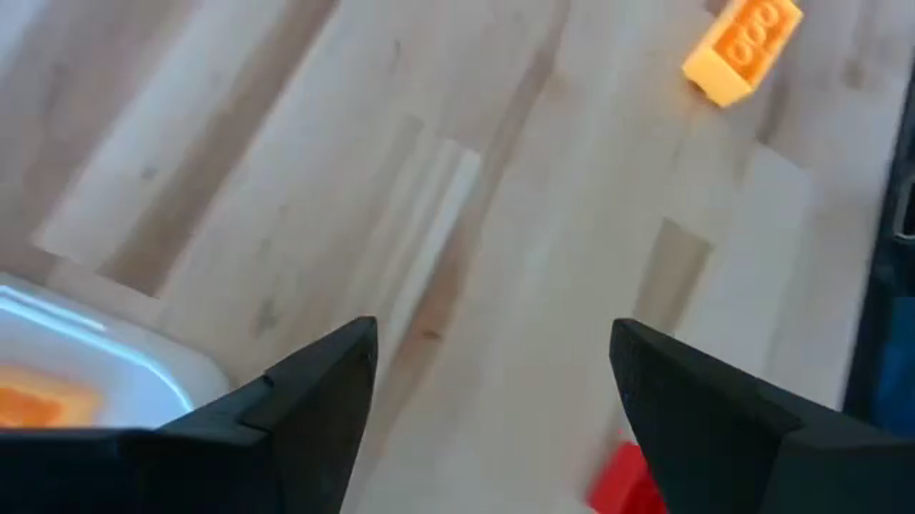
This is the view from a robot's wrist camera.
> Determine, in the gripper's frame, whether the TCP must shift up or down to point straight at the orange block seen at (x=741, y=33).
up
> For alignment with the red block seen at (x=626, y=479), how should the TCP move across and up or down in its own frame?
61 mm to the right / 101 mm down
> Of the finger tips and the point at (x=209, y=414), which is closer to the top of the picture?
the finger tips
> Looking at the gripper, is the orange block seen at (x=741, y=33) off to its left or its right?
right
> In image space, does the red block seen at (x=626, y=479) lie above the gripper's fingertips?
no
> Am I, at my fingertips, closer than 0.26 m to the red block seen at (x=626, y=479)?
yes
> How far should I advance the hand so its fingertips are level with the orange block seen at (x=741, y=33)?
165 mm
